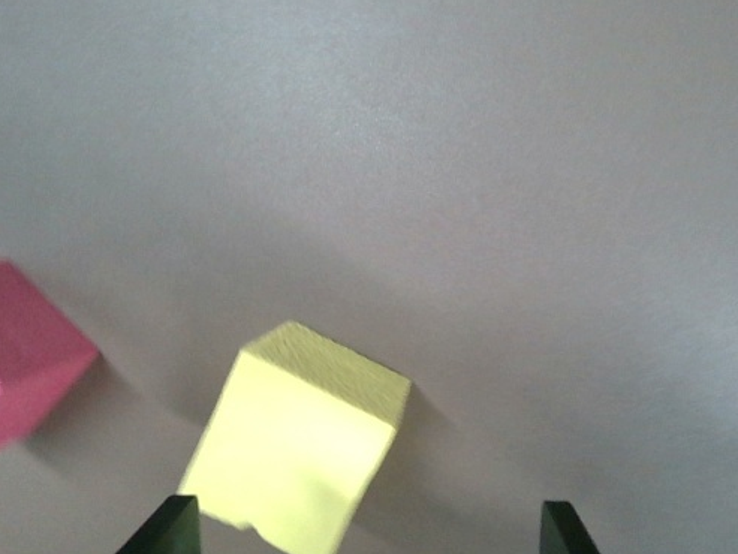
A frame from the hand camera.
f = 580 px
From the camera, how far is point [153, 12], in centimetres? I'd estimate 25.2 cm.
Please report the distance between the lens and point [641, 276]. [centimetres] It's about 23.3 cm away.
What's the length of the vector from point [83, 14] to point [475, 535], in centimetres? Around 28.2 cm.
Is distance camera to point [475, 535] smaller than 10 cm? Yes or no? no
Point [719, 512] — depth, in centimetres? 23.7 cm.
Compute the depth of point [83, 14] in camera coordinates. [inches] I'd say 10.1 in.
